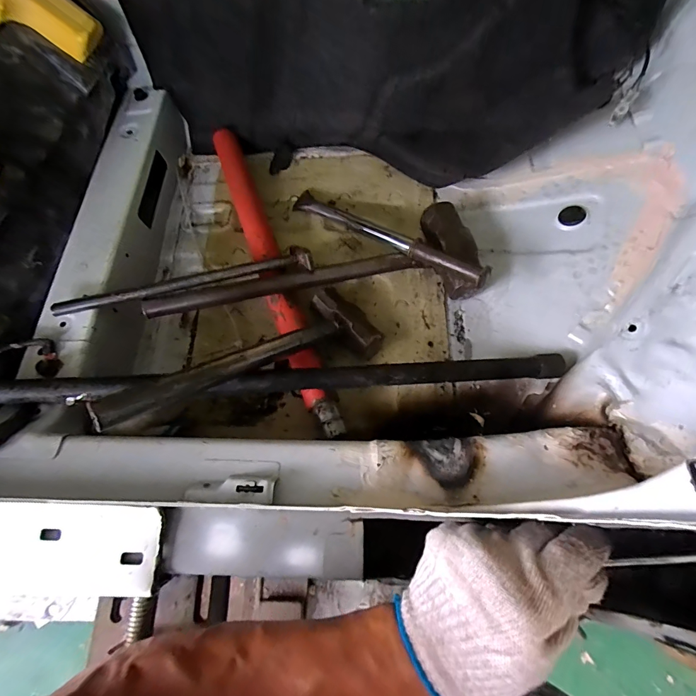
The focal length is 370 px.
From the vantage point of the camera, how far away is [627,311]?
0.418 metres

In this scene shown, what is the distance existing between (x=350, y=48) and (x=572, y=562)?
65.8 cm

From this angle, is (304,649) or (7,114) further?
(7,114)

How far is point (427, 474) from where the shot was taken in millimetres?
344

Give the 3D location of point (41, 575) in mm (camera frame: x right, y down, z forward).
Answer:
(-601, 447, 729)

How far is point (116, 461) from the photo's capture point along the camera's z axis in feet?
1.189

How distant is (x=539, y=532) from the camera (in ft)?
0.765

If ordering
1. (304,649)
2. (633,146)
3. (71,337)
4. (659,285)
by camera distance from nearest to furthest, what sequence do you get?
(304,649)
(659,285)
(71,337)
(633,146)

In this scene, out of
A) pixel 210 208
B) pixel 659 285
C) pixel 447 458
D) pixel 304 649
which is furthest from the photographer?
pixel 210 208

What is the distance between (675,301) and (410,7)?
494 millimetres

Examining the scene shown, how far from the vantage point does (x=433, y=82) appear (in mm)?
537

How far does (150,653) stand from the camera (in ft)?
0.821

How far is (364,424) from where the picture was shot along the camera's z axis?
1.514 feet

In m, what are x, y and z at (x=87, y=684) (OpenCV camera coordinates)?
(-0.163, 0.211, 0.233)

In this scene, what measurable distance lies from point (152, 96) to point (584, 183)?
665 mm

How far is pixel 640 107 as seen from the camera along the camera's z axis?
512mm

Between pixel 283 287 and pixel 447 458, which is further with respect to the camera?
pixel 283 287

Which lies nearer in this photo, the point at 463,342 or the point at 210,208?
the point at 463,342

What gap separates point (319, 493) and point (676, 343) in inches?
15.12

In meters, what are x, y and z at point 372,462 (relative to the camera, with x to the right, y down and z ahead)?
(0.024, 0.108, 0.351)

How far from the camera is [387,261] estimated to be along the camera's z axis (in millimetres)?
489

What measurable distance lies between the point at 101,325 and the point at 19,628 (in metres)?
1.543

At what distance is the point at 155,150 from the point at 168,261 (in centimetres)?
16.9
